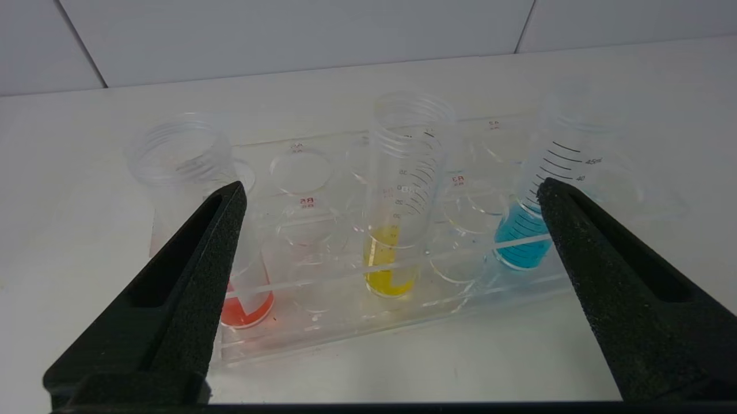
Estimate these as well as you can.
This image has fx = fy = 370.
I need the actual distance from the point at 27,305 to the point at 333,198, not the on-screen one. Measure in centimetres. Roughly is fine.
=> 19 centimeters
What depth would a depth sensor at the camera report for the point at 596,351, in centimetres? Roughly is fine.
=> 21 centimeters
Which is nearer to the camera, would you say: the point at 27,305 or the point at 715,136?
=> the point at 27,305
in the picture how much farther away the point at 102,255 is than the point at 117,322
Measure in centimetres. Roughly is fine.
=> 17 centimeters
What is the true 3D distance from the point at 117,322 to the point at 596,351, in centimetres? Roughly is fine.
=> 24 centimeters
